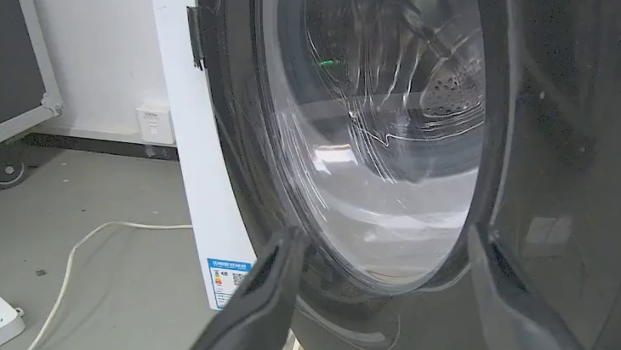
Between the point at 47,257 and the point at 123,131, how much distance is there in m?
0.471

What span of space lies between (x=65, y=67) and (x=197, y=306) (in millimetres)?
827

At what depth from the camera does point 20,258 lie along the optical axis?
3.077 feet

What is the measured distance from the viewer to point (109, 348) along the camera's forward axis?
2.337 feet

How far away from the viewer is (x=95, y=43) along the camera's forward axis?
1.196m

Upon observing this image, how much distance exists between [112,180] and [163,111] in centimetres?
23.0

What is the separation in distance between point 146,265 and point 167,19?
552 millimetres

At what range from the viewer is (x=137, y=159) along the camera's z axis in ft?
4.366

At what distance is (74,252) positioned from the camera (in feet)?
3.107

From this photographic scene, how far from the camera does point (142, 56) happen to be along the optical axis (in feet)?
3.879

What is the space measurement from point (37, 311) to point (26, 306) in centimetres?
3.0

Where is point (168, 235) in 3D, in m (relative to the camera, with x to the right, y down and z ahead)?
(-0.310, 0.137, 0.980)

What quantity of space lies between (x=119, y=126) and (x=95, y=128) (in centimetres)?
7.7

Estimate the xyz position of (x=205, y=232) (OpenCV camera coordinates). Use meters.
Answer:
(-0.153, 0.087, 0.645)

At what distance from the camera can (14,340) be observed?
744mm

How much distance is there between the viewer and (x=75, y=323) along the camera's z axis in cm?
77.0

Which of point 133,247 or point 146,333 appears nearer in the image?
point 146,333

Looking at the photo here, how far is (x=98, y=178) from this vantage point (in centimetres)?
123.2

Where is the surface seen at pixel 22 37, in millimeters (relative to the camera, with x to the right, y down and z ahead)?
(-677, -322, 1139)
